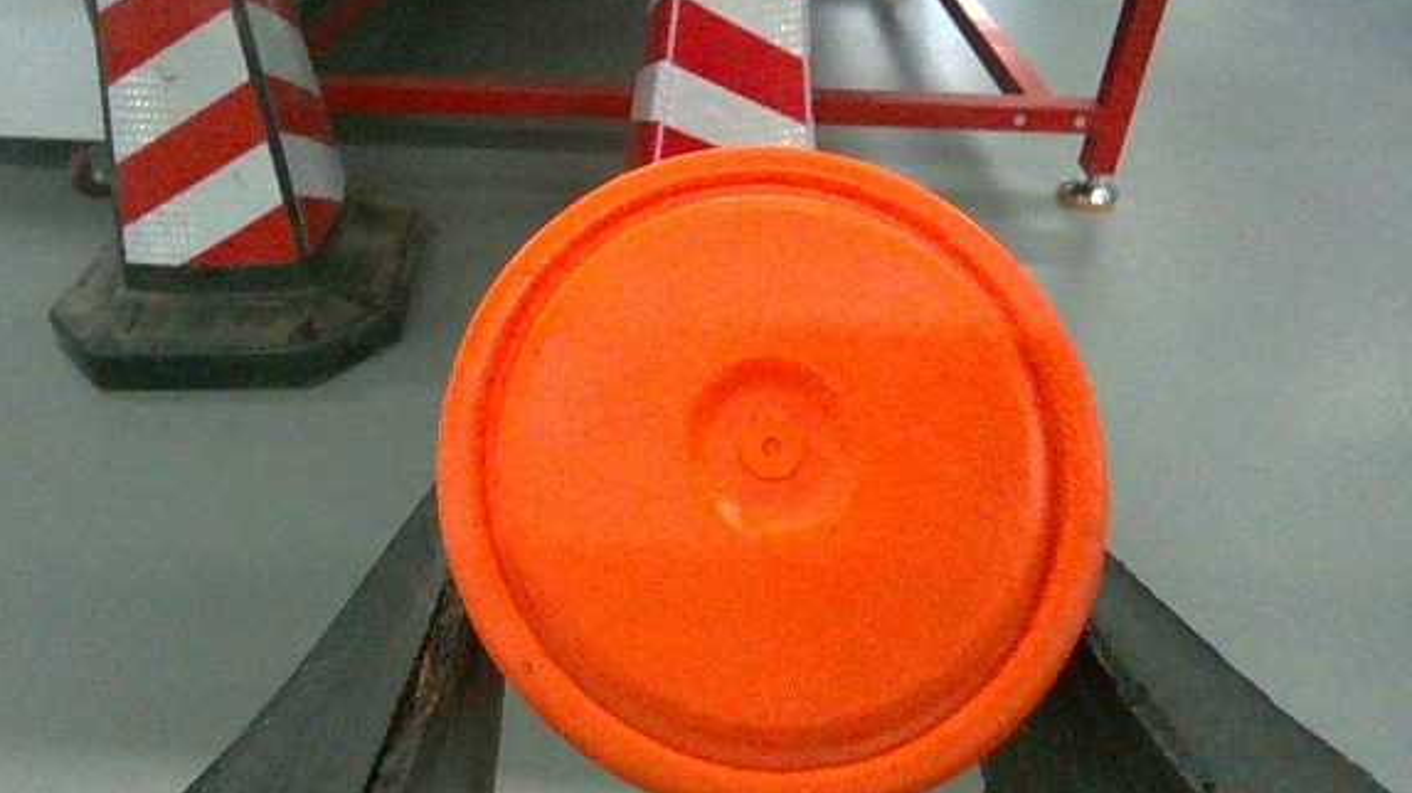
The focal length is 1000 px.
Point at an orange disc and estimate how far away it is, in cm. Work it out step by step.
Position in the image: (774, 459)
Edge pixels: (439, 482), (1105, 482)
Size in pixels = 1105 - 439 = 666 px
Real size: about 4.4 cm
Distance from the camera = focal length * real size / size in pixels = 1000 * 4.4 / 666 = 6.6 cm
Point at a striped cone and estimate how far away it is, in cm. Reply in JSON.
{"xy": [247, 274], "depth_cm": 102.9}
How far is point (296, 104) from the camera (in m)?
1.031
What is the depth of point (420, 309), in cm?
115.2
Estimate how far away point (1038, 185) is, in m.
1.443
